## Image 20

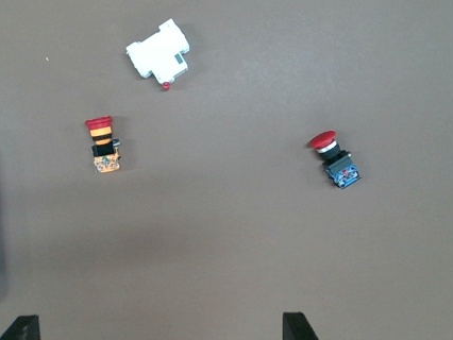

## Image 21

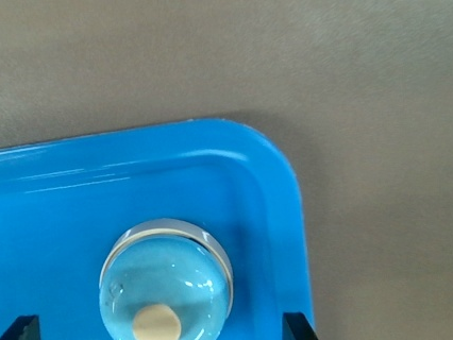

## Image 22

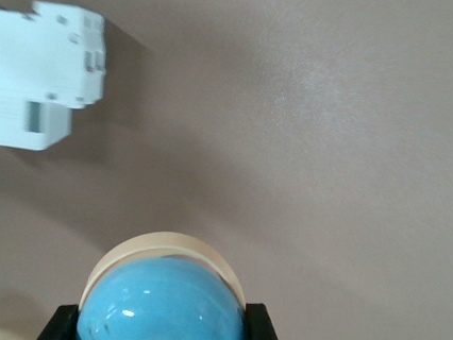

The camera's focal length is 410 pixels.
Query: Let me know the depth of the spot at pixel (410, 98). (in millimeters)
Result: 220 millimeters.
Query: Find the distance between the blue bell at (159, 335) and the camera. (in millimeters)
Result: 121 millimeters.
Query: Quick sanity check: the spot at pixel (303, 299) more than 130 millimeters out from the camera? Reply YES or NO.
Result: YES.
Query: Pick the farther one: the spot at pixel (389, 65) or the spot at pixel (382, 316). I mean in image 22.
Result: The spot at pixel (382, 316).
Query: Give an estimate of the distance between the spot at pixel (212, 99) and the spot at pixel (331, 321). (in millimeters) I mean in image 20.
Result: 382 millimeters.
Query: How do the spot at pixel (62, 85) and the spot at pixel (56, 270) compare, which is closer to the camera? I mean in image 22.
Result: The spot at pixel (62, 85).
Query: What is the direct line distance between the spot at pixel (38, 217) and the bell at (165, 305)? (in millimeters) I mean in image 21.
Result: 82 millimeters.
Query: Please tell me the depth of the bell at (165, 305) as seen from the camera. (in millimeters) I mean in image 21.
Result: 165 millimeters.
